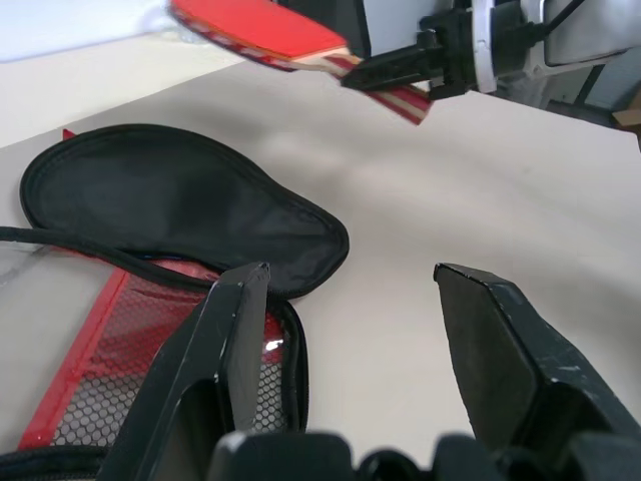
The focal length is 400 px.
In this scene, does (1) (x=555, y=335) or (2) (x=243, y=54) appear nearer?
(1) (x=555, y=335)

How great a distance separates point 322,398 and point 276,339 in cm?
4.4

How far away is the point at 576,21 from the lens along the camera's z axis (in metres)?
0.248

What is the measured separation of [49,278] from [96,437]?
0.393 feet

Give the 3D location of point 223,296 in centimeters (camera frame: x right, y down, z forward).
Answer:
(-1.8, 1.0, 7.4)

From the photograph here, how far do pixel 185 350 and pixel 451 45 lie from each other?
287 millimetres

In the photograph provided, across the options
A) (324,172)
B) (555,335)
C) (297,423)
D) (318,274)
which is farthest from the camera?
(324,172)

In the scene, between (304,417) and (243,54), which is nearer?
(304,417)

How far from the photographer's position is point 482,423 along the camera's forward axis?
0.249ft

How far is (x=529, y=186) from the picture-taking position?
1.371 feet

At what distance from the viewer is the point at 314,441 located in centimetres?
5.6

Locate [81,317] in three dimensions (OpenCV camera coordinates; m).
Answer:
(-0.140, 0.043, 0.229)

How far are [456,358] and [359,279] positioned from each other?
0.198 m

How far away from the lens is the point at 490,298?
7.5 centimetres

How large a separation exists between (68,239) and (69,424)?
0.129 m

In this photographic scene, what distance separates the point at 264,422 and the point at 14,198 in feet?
0.850

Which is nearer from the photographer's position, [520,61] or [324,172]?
[520,61]

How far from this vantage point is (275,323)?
0.808 ft

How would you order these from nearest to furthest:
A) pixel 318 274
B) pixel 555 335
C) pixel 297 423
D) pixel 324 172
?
pixel 555 335, pixel 297 423, pixel 318 274, pixel 324 172

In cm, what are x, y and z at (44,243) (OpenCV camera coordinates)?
(-18.1, 0.0, 25.7)

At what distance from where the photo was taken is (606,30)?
9.52 inches

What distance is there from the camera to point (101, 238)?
0.895ft

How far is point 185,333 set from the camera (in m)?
0.067
